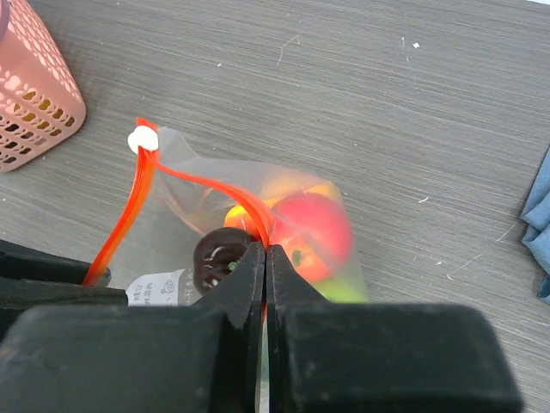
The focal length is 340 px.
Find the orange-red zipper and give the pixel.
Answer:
(212, 183)

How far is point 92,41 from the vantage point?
491 mm

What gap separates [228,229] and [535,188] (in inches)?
13.46

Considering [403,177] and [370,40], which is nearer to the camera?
[403,177]

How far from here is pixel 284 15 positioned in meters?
0.469

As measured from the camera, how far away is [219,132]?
43.2 centimetres

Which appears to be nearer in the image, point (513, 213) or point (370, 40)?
point (513, 213)

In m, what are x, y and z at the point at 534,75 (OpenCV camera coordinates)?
(0.323, -0.165, 0.410)

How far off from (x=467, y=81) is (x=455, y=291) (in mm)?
259

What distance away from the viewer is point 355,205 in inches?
15.38

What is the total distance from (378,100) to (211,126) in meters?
0.214

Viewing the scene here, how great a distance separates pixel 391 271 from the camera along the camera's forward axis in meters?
0.368

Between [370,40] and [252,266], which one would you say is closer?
[252,266]

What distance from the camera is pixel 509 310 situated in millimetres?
346

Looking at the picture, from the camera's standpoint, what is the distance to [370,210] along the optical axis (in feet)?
1.271

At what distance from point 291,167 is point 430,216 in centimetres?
16.8

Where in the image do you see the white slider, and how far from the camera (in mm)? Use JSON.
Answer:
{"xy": [140, 139], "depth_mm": 187}

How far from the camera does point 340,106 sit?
0.425 metres

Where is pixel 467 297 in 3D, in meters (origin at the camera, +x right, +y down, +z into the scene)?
(0.208, 0.092, 0.354)
